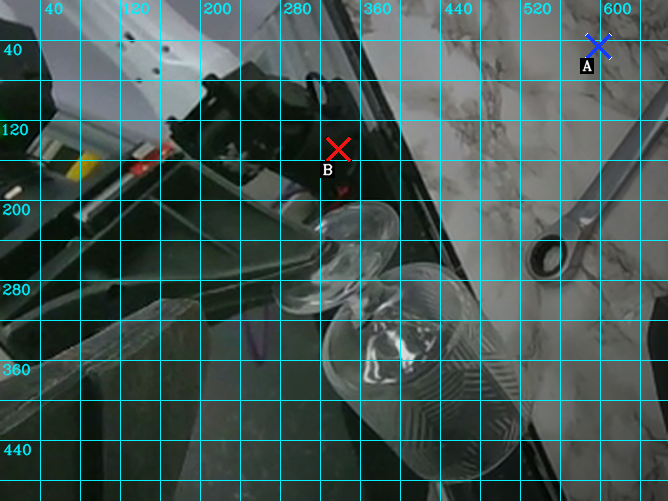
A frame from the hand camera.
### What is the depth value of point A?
Approx. 20.6 inches.

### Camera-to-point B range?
Approx. 25.9 inches.

